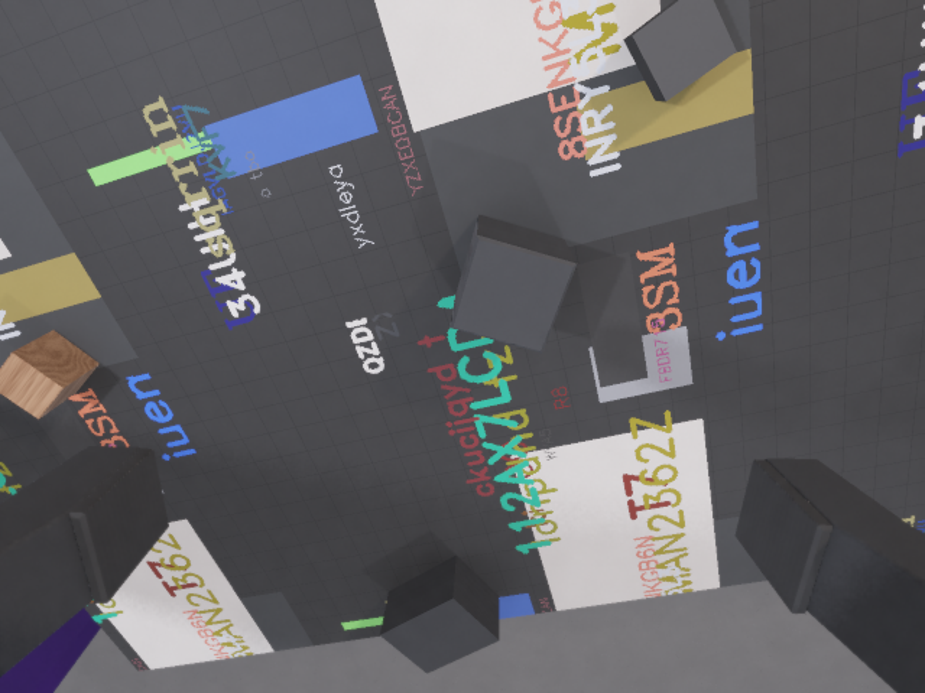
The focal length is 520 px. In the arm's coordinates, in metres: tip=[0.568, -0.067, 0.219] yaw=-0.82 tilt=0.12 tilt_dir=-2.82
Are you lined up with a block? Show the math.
Block: pixel (512, 283)
Spot straight below the gripper: (474, 274)
Error right in the picture ≈ 0.015 m
Error up in the picture ≈ -0.003 m
Picture right, in the arm's axes = (cos(yaw), sin(yaw)) = (cos(-0.82), sin(-0.82)) = (0.682, -0.731)
Picture up, in the arm's axes = (-sin(yaw), cos(yaw)) = (0.731, 0.682)
Move = error right · picture right + error up · picture up = 0.015 · (0.682, -0.731) + (-0.003) · (0.731, 0.682) = (0.008, -0.013) m
New position = tip + move = (0.568, -0.067) + (0.008, -0.013) = (0.576, -0.080) m
Distance to move = √(0.008² + (-0.013)²) = 0.015 m
Lined up (within 0.02 m)? 0.015 < 0.02, so yes
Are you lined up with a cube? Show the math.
Cube: pixel (45, 373)
Spot straight below the gripper: (474, 274)
Error right in the picture ≈ -0.203 m
Error up in the picture ≈ -0.062 m
Picture right, in the arm's axes = (cos(yaw), sin(yaw)) = (cos(-0.82), sin(-0.82)) = (0.682, -0.731)
Picture up, in the arm's axes = (-sin(yaw), cos(yaw)) = (0.731, 0.682)
Move = error right · picture right + error up · picture up = -0.203 · (0.682, -0.731) + (-0.062) · (0.731, 0.682) = (-0.184, 0.106) m
New position = tip + move = (0.568, -0.067) + (-0.184, 0.106) = (0.384, 0.039) m
Distance to move = √((-0.184)² + 0.106²) = 0.212 m
Lined up (within 0.02 m)? 0.212 ≥ 0.02, so no
